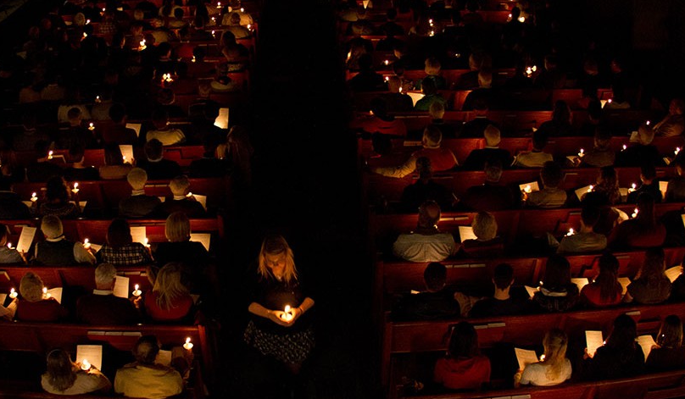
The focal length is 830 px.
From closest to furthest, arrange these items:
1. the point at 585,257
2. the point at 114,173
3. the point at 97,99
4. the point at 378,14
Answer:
the point at 585,257, the point at 114,173, the point at 97,99, the point at 378,14

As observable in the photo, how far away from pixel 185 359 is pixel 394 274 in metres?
2.27

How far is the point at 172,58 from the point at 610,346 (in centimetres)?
930

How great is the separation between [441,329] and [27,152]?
19.9ft

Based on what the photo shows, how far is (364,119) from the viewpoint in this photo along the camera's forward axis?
11077 mm

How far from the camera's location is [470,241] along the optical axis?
8.29m

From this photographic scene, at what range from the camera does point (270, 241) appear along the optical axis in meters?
6.75

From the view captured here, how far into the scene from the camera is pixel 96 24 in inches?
597

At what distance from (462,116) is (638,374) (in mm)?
5558

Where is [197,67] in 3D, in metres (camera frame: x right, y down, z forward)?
(-2.35, -2.14, 13.25)

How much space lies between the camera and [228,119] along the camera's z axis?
464 inches

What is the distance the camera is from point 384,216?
876 centimetres

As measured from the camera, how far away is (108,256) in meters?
7.92

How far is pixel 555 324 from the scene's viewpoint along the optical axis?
7.35 m

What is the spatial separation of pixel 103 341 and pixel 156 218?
1.90m

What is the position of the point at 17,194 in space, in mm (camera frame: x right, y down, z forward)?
(-3697, -55, 9209)

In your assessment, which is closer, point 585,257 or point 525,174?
point 585,257

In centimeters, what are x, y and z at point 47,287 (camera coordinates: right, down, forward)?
(-287, 86, 793)

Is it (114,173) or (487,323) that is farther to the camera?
(114,173)

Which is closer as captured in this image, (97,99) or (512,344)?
(512,344)

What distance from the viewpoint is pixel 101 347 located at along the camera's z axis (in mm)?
6836

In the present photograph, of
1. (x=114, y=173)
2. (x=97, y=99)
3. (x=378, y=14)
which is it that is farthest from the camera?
(x=378, y=14)

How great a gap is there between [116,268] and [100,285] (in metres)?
0.40
